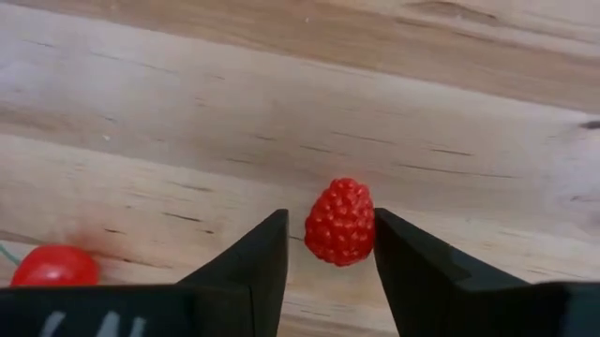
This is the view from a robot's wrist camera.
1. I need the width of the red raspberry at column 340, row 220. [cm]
2.2 cm
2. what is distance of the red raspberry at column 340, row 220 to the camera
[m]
0.094 m
